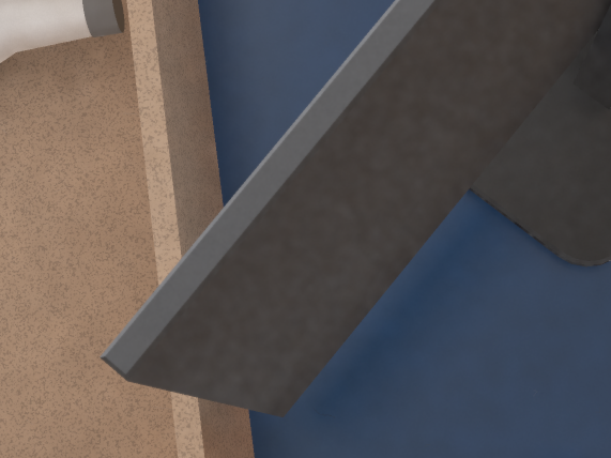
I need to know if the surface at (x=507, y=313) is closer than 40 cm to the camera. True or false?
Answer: False.
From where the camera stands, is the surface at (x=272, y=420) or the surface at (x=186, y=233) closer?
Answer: The surface at (x=186, y=233).
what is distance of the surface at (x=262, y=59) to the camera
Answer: 69.8 cm.
